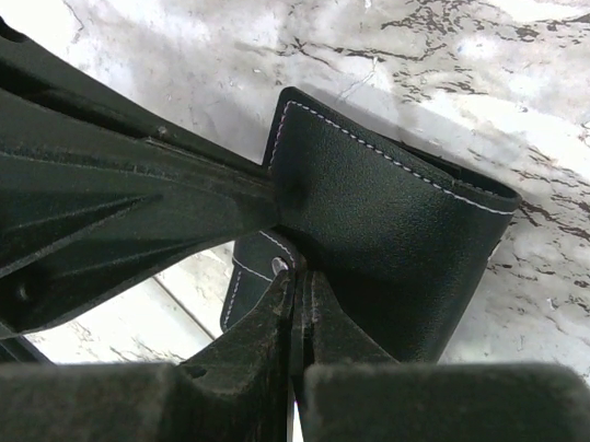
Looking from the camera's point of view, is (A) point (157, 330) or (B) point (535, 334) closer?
(B) point (535, 334)

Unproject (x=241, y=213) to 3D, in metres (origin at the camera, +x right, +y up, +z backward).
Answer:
(-0.015, 0.002, -0.137)

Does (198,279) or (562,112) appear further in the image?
(198,279)

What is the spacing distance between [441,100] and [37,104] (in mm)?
100

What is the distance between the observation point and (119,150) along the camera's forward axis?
0.375 feet

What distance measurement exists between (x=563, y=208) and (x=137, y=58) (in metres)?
0.168

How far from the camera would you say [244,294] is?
0.177m

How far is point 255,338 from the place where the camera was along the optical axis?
0.090 metres

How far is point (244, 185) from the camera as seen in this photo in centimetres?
13.2

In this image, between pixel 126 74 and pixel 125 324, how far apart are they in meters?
0.142

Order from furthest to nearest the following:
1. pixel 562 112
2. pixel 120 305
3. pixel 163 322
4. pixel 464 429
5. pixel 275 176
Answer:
pixel 120 305 > pixel 163 322 > pixel 275 176 > pixel 562 112 > pixel 464 429

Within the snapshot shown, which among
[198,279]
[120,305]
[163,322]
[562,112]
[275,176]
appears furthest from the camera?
[120,305]

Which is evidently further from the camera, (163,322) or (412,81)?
(163,322)

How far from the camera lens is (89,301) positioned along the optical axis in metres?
0.136

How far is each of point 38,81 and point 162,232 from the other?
0.048m

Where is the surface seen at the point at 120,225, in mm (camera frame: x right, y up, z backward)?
(-47, -1, -131)

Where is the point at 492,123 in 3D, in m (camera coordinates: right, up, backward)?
(0.053, 0.026, -0.123)

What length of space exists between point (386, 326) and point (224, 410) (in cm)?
10.2

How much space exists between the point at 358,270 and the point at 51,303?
8.8 centimetres

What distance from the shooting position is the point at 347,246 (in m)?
0.143

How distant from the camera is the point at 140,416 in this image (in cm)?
3.2

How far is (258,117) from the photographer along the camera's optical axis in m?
0.170

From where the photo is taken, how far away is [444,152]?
0.133 meters
